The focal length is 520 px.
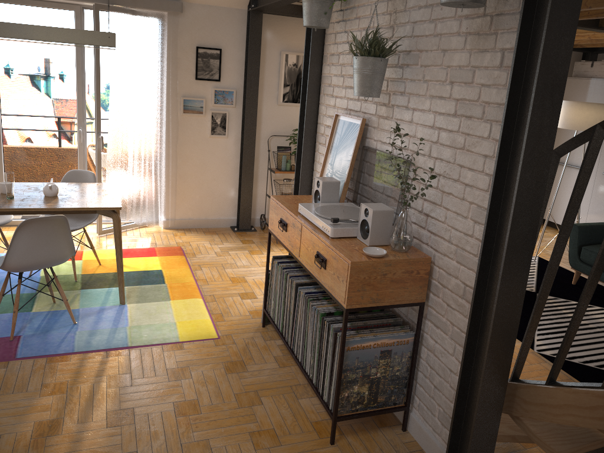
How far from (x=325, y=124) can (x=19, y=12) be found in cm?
337

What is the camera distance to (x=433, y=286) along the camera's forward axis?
99.8 inches

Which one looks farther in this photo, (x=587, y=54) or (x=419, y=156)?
(x=587, y=54)

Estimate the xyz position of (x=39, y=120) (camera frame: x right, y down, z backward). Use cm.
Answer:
(-266, -85, -529)

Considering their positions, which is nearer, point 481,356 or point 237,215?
point 481,356

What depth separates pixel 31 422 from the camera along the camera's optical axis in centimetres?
257

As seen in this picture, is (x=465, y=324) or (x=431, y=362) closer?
(x=465, y=324)

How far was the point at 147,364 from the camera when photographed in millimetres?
3141

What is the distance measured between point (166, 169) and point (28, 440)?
346cm

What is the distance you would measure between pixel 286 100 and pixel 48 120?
248 centimetres

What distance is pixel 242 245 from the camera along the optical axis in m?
5.42

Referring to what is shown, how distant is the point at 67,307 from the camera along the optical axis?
3.47 metres

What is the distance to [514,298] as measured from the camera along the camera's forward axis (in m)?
2.01

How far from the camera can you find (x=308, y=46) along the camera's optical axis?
3877mm

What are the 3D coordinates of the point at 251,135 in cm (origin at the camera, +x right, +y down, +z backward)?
(-54, -74, -564)

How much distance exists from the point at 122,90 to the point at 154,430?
3.56 meters

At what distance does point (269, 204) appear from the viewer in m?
6.10

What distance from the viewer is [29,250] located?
3165mm

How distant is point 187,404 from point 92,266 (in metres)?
2.14

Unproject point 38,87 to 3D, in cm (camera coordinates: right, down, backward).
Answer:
(-263, -116, -521)

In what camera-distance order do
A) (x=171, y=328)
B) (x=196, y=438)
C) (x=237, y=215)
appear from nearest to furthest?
(x=196, y=438) < (x=171, y=328) < (x=237, y=215)

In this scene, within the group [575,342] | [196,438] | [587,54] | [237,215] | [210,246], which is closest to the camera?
[196,438]

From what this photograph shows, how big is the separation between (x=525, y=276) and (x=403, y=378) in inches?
37.7
